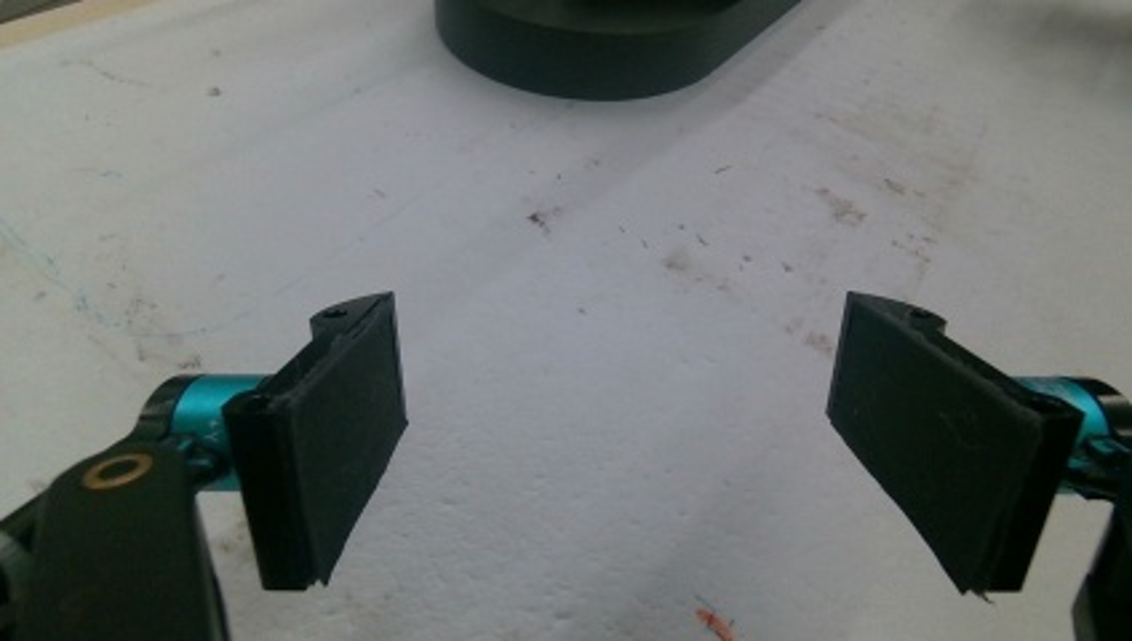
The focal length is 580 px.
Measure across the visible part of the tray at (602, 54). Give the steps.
Real size ≈ 14.4 cm
Opposite edges: (449, 50), (740, 50)
Size in pixels = 740 − 449 = 291 px
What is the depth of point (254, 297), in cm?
17.7
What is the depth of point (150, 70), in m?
0.25
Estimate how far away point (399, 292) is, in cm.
18.3
